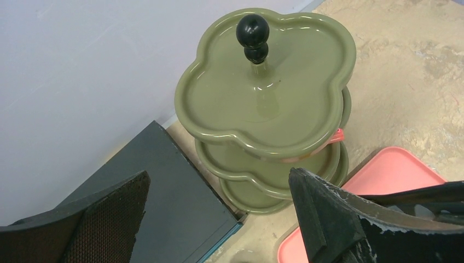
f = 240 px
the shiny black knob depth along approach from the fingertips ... 11.7 centimeters
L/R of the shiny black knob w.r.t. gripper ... right
